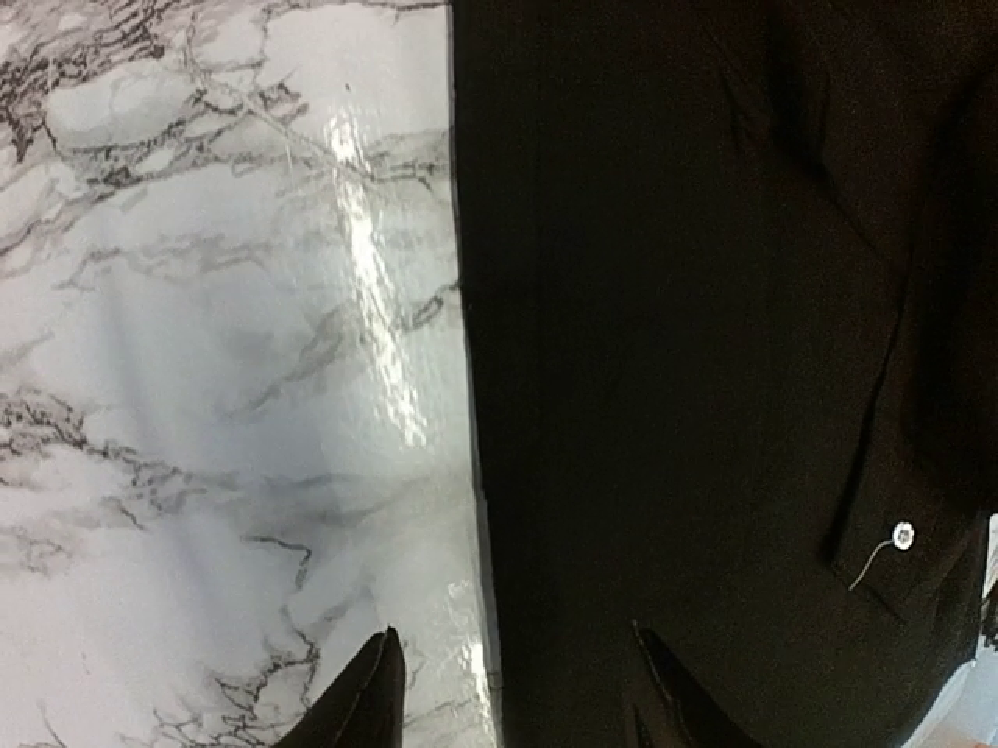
As the image shows it, is the white button at (902,536) left or right of the black cloth at (729,206)?
1) right 2) left
Answer: 1
If the gripper were moved 2 inches forward, would its fingertips stop short of the white button at (902,536)?
1) Yes 2) No
Answer: 1
which way does the white button at (902,536) move in the image to get to the black cloth at (729,206), up or down?
1) down 2) up
Answer: 2
